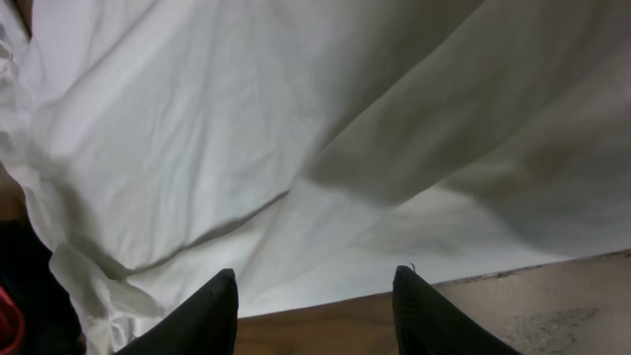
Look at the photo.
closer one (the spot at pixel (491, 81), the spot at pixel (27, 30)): the spot at pixel (491, 81)
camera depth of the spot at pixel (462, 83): 11.0 cm
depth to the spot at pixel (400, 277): 8.8 cm
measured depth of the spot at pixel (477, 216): 11.9 cm
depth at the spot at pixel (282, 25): 14.5 cm
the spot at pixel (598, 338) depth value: 10.7 cm
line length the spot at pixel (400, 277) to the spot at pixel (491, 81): 7.1 cm
